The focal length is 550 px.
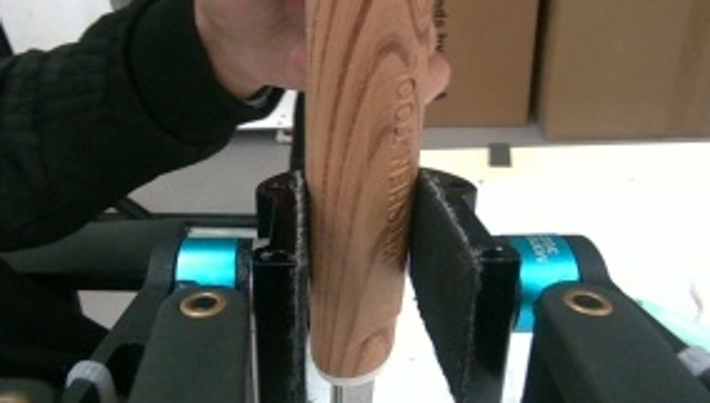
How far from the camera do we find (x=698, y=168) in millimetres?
510

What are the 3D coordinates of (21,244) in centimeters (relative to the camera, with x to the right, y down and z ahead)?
(-24.4, 3.1, 37.7)

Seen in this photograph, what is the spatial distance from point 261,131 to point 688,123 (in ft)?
4.807

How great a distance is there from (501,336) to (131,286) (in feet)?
1.428

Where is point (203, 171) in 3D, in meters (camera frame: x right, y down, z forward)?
(-0.544, -0.108, 1.911)

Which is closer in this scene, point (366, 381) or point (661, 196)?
point (366, 381)

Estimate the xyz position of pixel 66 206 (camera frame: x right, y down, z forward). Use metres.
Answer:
(-0.194, 0.003, 0.349)

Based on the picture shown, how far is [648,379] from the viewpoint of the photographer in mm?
59

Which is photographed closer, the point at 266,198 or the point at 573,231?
the point at 266,198

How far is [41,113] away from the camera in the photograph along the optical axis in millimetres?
318

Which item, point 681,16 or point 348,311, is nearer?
point 348,311

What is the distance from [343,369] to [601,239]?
1.123 feet

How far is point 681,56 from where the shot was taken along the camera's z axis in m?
1.678

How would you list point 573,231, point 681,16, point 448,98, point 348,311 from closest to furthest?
1. point 348,311
2. point 573,231
3. point 681,16
4. point 448,98

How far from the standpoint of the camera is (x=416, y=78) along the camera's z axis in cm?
9.3

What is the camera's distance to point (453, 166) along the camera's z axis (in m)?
0.543

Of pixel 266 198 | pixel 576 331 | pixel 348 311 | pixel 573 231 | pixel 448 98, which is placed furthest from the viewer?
pixel 448 98

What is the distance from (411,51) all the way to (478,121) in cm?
191.2

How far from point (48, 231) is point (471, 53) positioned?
5.387 feet

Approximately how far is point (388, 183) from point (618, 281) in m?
0.331

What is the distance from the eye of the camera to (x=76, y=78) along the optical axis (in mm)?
305

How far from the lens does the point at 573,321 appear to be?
0.224ft

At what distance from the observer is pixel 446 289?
8.9 centimetres
